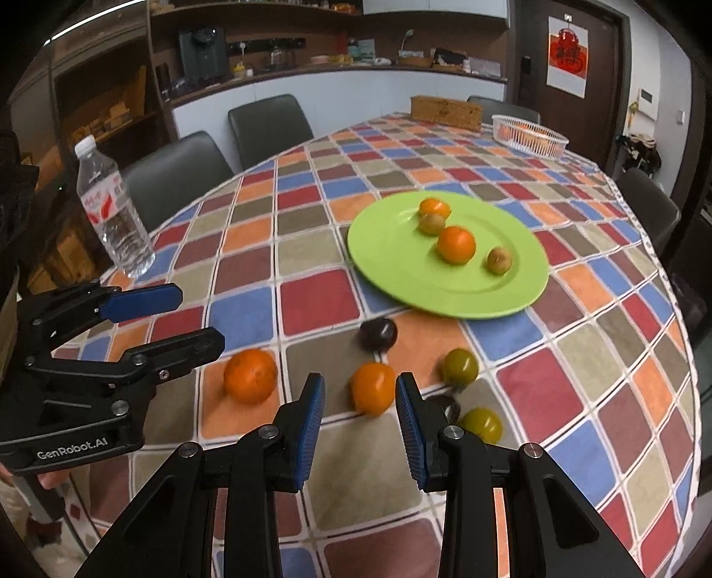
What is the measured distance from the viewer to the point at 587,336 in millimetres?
200

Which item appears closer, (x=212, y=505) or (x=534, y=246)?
(x=212, y=505)

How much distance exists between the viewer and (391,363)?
202mm

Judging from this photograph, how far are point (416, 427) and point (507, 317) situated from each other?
18.4 cm

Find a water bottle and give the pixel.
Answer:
(114,209)

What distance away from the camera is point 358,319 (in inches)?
9.12

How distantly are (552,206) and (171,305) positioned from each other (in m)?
0.544

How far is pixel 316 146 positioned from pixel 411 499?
72.7 centimetres

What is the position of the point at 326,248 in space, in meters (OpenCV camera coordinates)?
(-0.037, -0.064, 0.300)

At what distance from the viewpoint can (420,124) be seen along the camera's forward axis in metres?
0.763

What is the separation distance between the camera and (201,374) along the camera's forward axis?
0.201m

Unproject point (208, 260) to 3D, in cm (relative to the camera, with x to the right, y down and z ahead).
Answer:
(-19.1, -5.8, 30.6)

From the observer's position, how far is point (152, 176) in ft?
1.928

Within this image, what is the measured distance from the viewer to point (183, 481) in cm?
4.9

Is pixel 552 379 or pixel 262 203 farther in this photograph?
pixel 262 203

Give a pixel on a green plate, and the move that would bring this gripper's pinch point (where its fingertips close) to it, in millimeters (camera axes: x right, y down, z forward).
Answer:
(401,262), offset (40, -80, 140)

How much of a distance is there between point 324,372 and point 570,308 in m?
0.252

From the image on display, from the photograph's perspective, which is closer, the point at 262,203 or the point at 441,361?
the point at 441,361

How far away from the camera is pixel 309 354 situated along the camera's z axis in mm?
212
